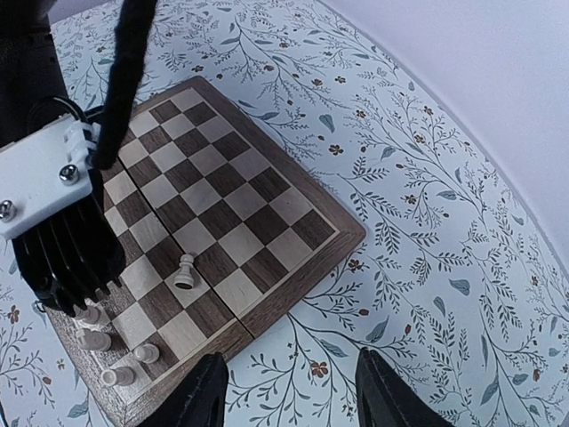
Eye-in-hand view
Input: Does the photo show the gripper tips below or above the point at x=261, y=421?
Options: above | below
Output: above
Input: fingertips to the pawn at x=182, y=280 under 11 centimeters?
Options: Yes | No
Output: No
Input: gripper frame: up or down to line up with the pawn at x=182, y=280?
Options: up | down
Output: down
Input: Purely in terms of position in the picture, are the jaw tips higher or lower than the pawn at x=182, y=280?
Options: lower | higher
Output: lower
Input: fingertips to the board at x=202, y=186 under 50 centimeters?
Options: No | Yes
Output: Yes
